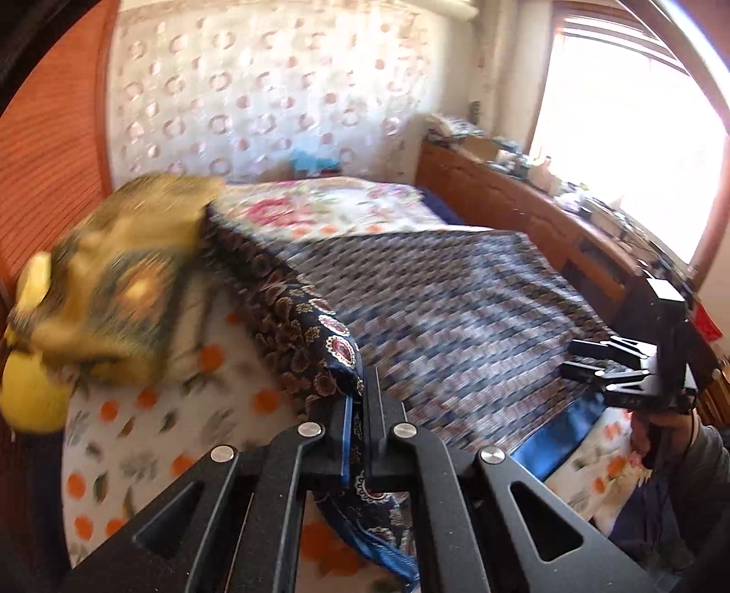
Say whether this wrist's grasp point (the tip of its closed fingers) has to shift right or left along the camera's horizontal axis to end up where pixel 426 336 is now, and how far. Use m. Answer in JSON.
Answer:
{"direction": "right", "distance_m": 0.064}

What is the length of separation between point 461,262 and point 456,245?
4.0cm

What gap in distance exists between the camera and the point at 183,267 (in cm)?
20.1

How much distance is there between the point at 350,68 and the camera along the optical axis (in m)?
1.38

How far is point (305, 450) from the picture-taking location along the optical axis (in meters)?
0.07

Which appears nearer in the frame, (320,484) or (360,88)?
(320,484)

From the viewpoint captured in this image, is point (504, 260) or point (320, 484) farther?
point (504, 260)

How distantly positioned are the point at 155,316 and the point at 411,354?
207 millimetres

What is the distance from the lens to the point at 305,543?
4.57 inches

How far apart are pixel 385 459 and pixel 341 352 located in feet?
0.19

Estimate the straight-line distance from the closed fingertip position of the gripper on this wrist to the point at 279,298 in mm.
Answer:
65

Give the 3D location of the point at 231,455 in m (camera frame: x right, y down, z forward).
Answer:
(-0.036, 0.042, 0.065)

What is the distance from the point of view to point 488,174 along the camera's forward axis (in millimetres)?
1433

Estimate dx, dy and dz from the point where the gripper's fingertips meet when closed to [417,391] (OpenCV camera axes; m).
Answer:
(0.046, 0.032, 0.079)

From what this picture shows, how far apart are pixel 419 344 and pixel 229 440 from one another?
0.18 meters

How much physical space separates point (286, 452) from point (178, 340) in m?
0.17

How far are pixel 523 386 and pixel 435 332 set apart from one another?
0.10 meters

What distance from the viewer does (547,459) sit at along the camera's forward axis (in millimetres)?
167

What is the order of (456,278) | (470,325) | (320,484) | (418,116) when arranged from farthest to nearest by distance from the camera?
(418,116) → (456,278) → (470,325) → (320,484)

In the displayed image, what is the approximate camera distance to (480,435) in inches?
7.15

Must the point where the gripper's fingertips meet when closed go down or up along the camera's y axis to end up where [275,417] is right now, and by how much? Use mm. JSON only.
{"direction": "down", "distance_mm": 41}

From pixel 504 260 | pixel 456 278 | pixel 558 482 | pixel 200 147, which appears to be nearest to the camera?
pixel 558 482

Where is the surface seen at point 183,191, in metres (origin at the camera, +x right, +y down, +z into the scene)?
(-0.212, -0.139, 0.271)

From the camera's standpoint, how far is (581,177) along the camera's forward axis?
1.19m

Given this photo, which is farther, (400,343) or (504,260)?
(504,260)

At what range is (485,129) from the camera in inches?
63.68

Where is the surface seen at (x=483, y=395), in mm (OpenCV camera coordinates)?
(106, 76, 213)
